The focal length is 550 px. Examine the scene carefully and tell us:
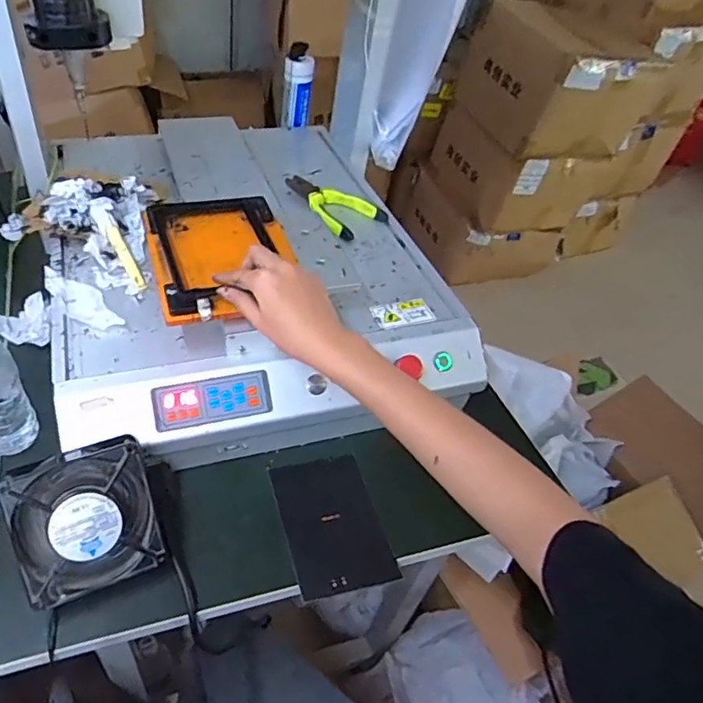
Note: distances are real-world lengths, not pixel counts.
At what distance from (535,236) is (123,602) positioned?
1.922 meters

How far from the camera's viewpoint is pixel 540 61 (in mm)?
1606

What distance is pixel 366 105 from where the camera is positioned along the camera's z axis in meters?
0.834

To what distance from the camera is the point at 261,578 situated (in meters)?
0.526

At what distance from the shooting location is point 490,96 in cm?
184.8

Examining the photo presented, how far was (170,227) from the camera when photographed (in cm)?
61.8

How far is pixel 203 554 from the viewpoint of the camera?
0.532 metres

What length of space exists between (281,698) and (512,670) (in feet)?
1.102

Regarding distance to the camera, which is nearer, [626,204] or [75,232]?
[75,232]

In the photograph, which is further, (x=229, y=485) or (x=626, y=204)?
(x=626, y=204)

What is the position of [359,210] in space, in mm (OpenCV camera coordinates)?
(7, -196, 780)

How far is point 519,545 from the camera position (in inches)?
16.88

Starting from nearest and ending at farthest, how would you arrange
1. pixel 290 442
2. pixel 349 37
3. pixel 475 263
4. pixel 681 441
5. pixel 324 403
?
pixel 324 403 < pixel 290 442 < pixel 349 37 < pixel 681 441 < pixel 475 263

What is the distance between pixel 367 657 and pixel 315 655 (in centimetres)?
10.8

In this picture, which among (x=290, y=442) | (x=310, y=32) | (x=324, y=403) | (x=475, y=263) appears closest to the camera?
(x=324, y=403)

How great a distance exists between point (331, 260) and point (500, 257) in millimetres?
1575

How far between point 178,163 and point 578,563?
0.687 metres

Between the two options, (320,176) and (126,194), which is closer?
(126,194)

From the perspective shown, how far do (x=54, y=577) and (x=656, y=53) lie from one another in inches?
80.87

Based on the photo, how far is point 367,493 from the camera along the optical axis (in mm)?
607

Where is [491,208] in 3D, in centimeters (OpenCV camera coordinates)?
(47.3, -49.9, 201.1)

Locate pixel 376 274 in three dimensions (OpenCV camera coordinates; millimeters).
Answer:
(28, -96, 697)

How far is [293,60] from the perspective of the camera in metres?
0.919
